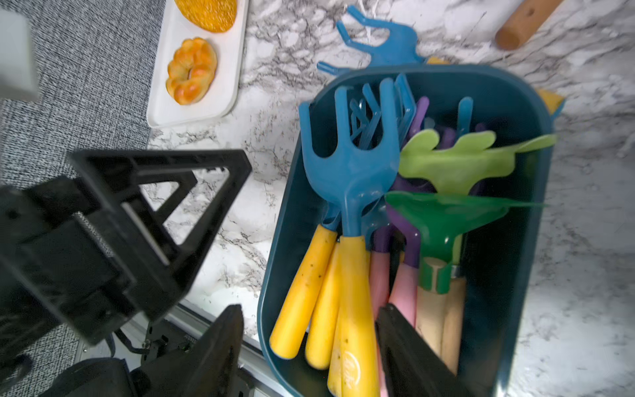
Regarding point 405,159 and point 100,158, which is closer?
point 100,158

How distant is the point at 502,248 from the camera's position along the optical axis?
0.140 m

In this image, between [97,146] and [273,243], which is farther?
[97,146]

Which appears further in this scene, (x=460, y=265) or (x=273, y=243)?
(x=273, y=243)

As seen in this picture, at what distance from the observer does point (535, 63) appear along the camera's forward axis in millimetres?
192

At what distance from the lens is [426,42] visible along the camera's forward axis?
23.6cm

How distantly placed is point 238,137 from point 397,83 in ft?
0.800

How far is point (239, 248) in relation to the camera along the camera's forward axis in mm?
298

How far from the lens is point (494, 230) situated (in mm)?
152

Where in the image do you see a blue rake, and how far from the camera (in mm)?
(351, 192), 155 mm

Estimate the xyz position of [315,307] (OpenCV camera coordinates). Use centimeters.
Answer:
(0.6, 9.2, 19.1)

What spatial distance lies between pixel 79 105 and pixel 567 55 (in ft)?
2.261

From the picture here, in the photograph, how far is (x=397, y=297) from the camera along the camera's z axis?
0.537 feet

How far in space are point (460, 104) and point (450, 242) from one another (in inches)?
3.93

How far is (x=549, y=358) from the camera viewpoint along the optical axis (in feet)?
0.522

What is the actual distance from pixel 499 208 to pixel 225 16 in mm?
438

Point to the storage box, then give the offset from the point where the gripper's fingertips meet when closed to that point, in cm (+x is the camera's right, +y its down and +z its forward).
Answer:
(278,260), offset (-2.7, 0.5, 9.9)

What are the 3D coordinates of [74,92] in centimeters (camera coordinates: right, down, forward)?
(-43.4, -17.3, 41.1)

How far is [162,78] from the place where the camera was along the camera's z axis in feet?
1.443
